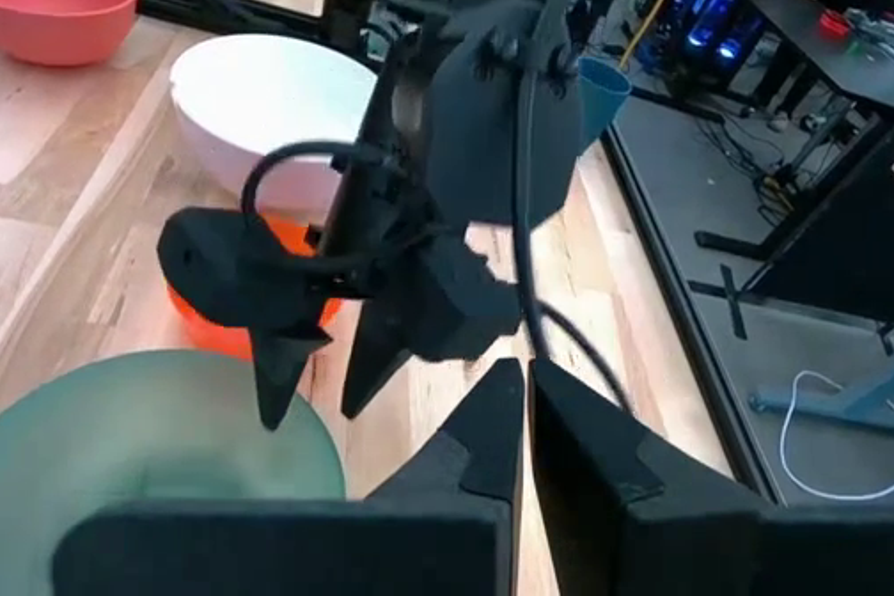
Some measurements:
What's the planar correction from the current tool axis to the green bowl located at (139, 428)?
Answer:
left 19.4 cm, then down 13.3 cm
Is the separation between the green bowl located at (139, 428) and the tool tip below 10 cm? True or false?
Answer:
false
